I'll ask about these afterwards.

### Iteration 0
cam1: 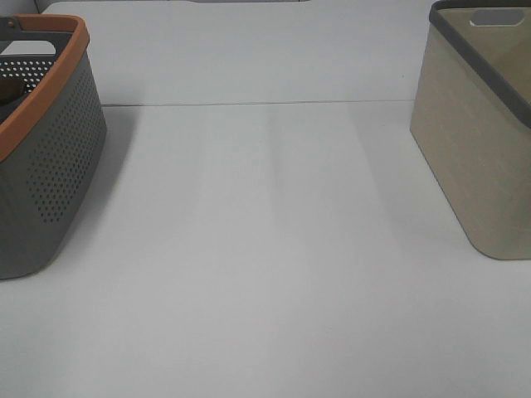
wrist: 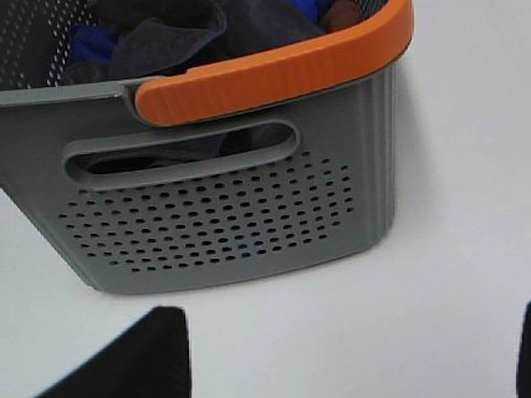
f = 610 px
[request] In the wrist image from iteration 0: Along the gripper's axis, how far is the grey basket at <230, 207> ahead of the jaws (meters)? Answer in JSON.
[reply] {"result_m": 0.231}

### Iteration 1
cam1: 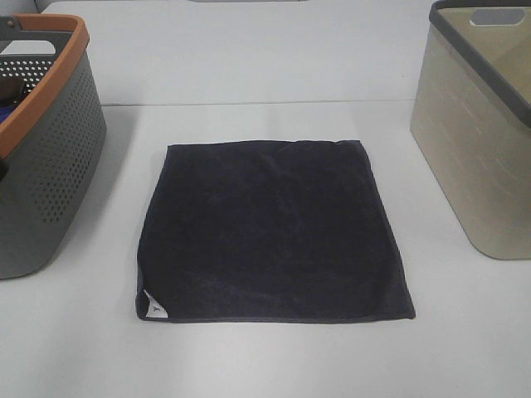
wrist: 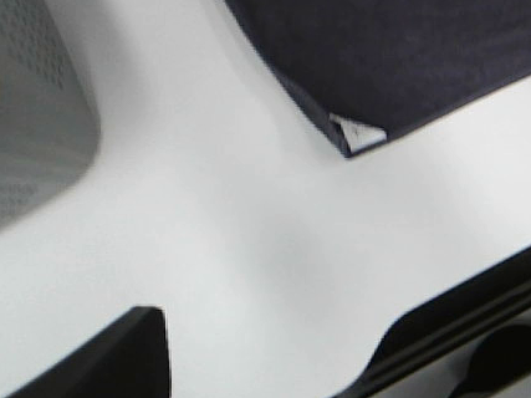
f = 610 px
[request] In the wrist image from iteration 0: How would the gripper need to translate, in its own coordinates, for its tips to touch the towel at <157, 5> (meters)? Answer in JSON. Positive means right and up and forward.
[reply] {"right_m": -0.132, "up_m": 0.037, "forward_m": 0.352}
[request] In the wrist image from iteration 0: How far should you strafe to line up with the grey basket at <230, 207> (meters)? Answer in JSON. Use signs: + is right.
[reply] {"right_m": -0.068}
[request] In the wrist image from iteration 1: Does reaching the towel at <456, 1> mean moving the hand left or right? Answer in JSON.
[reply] {"result": "right"}
